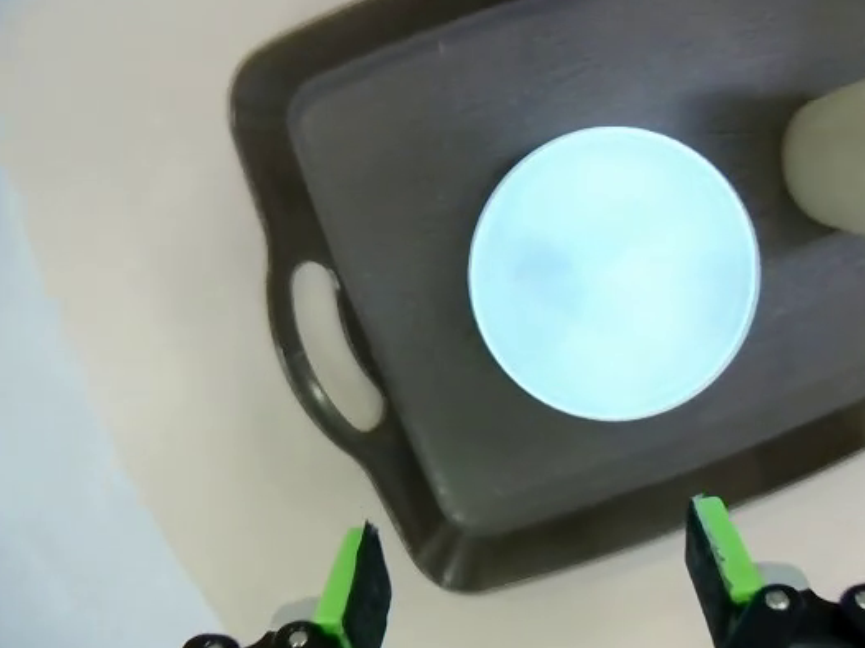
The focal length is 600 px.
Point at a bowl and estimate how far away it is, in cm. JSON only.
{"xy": [615, 273], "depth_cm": 25.5}
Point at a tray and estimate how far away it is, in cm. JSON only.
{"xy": [306, 183], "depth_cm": 26.6}
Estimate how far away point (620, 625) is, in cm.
33.3
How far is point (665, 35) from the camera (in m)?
0.266
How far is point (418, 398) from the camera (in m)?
0.291
